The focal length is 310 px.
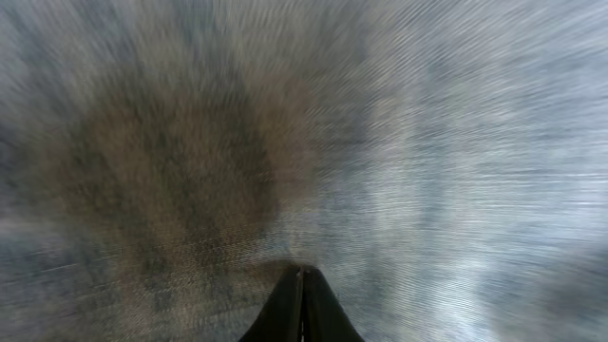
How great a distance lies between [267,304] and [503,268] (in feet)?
0.255

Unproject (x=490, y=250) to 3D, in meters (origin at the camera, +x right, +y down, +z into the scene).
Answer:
(0.058, 0.025, 0.096)

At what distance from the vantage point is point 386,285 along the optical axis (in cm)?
9.5

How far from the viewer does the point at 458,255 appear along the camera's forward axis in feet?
0.314

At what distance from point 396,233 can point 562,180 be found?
0.178 ft

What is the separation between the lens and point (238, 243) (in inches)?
3.51

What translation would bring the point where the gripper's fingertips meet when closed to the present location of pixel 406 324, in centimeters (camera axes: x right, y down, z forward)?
(3.3, 1.5, 0.3)

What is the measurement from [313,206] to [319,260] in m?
0.017

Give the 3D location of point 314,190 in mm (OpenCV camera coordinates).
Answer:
(3, 5, 88)

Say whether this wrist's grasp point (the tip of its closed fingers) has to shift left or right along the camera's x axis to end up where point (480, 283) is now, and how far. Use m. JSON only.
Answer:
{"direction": "right", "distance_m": 0.057}

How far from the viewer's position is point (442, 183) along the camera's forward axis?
0.298ft

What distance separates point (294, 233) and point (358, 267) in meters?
0.023

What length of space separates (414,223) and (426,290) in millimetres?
23

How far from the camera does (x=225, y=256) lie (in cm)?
8.9

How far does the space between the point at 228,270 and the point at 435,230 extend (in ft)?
0.207

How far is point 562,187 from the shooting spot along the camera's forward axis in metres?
0.094

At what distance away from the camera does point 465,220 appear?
0.307 ft

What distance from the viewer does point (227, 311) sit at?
92 millimetres

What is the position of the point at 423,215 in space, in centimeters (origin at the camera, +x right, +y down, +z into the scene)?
(3.5, 1.3, 9.2)

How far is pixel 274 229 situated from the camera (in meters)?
0.089

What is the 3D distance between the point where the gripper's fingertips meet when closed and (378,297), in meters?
0.024
